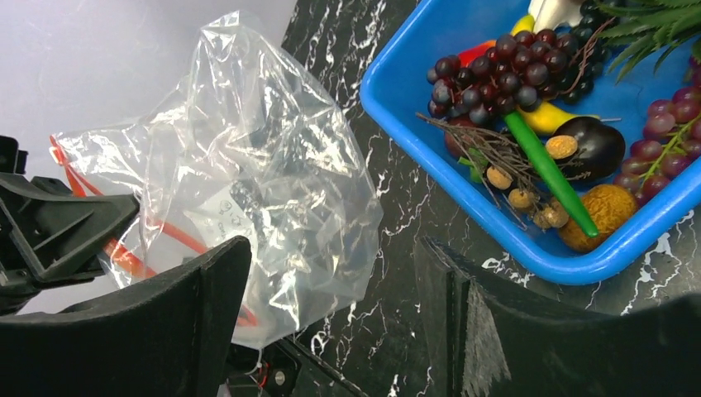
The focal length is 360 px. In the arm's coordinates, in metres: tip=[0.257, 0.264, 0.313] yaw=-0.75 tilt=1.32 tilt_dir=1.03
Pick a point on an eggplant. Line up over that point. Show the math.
Eggplant: at (599, 155)
Where the gripper would land: (522, 296)
Gap right in the picture ≈ 0.098 m
Gap up in the picture ≈ 0.106 m
Picture right, in the arm's axes = (cos(yaw), sin(yaw)) = (cos(-0.75), sin(-0.75)) = (0.732, -0.682)
Picture up, in the arm's axes = (-sin(yaw), cos(yaw)) = (0.682, 0.732)
Move = gap right * picture right + gap up * picture up = 0.098 * (0.732, -0.682) + 0.106 * (0.682, 0.732) = (0.144, 0.011) m
New position = tip + move = (0.257, 0.264) + (0.144, 0.011) = (0.401, 0.275) m
Distance to move = sqrt(0.144^2 + 0.011^2) = 0.144 m
Already lined up (within 0.02 m)? 0.144 >= 0.02, so no
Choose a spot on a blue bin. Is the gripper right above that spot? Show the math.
Blue bin: at (449, 25)
Where the gripper would land: (522, 296)
Gap right in the picture ≈ -0.002 m
Gap up in the picture ≈ 0.290 m
Picture right, in the arm's axes = (cos(yaw), sin(yaw)) = (cos(-0.75), sin(-0.75)) = (0.732, -0.682)
Picture up, in the arm's axes = (-sin(yaw), cos(yaw)) = (0.682, 0.732)
Move = gap right * picture right + gap up * picture up = -0.002 * (0.732, -0.682) + 0.290 * (0.682, 0.732) = (0.196, 0.214) m
New position = tip + move = (0.257, 0.264) + (0.196, 0.214) = (0.453, 0.478) m
Distance to move = sqrt(0.196^2 + 0.214^2) = 0.290 m
Lined up (within 0.02 m)? 0.290 >= 0.02, so no
